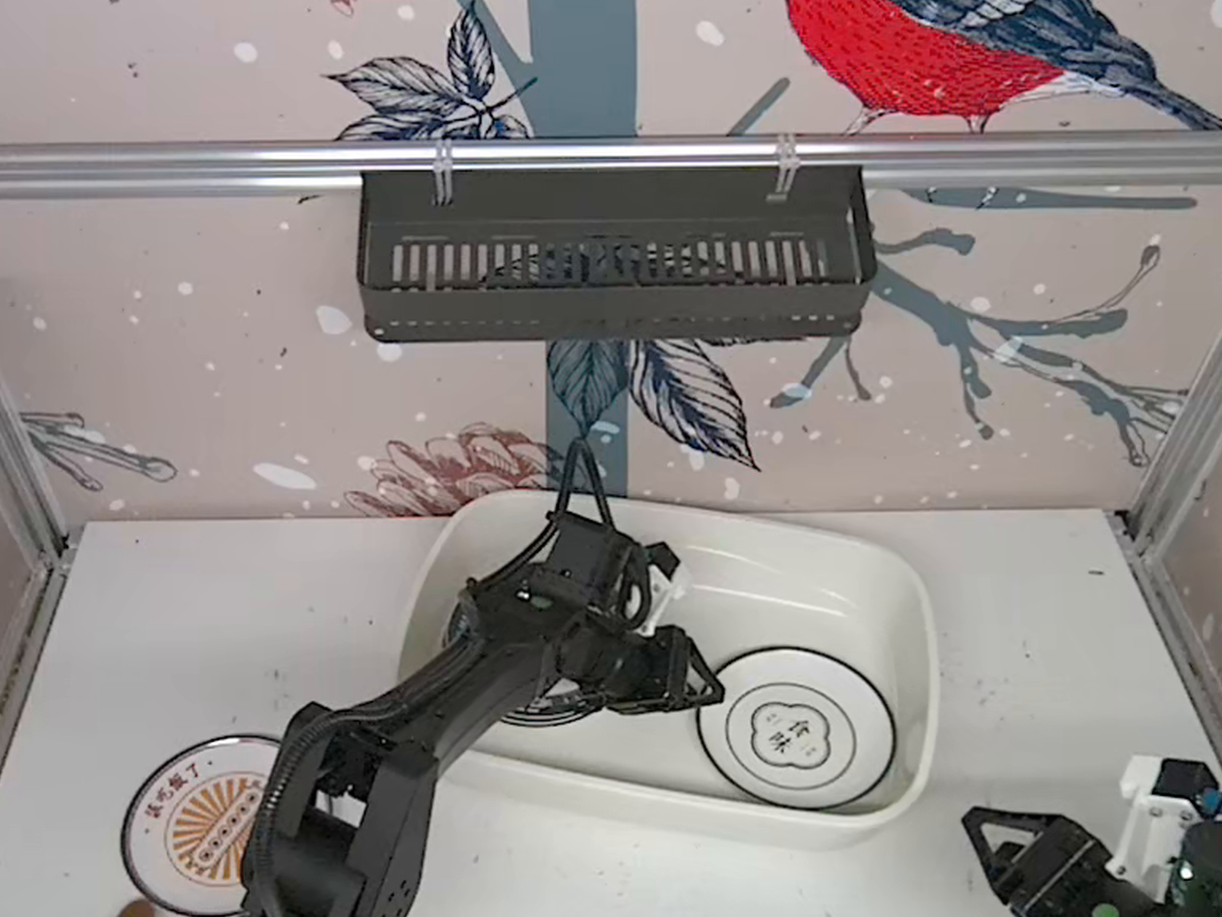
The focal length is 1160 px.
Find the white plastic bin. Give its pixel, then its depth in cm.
(741, 569), 114.8 cm
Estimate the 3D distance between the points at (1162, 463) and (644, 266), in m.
0.600
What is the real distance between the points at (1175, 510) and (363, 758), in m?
0.964
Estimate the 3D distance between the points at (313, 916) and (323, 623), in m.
0.532
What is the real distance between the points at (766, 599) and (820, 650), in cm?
7.9
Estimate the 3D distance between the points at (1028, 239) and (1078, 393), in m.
0.203
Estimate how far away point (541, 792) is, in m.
0.934
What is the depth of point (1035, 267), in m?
1.048
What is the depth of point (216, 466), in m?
1.218
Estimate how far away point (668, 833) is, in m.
0.974
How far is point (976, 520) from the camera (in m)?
1.248
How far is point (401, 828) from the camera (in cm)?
65.3
